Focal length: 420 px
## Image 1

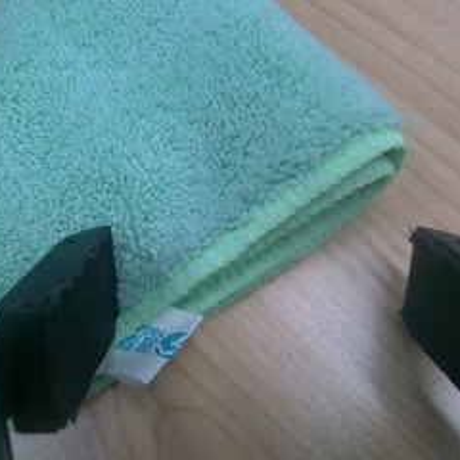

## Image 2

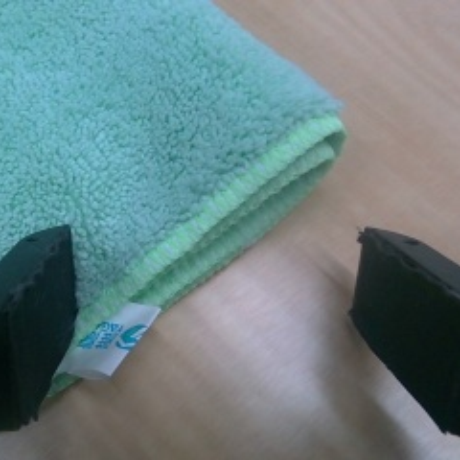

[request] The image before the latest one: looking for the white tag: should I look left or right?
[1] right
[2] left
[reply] 2
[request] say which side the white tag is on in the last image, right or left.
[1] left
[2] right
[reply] 1
